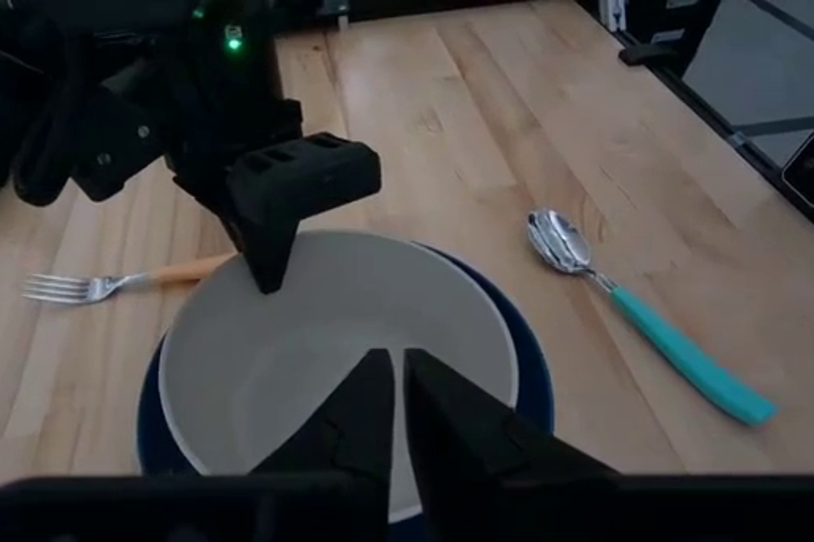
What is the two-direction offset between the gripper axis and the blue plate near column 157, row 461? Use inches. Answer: 4 to the left; 4 down
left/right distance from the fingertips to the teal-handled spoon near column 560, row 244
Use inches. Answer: 5 to the right
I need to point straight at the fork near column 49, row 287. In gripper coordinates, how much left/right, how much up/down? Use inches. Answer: 9 to the left; 3 down
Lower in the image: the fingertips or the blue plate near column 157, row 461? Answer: the blue plate near column 157, row 461
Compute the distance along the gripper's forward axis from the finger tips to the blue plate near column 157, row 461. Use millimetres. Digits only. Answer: 88
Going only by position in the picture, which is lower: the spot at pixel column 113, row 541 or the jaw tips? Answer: the spot at pixel column 113, row 541
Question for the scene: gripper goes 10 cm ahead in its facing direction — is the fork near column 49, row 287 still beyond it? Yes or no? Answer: yes
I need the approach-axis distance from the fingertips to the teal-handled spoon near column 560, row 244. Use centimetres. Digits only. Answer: 26
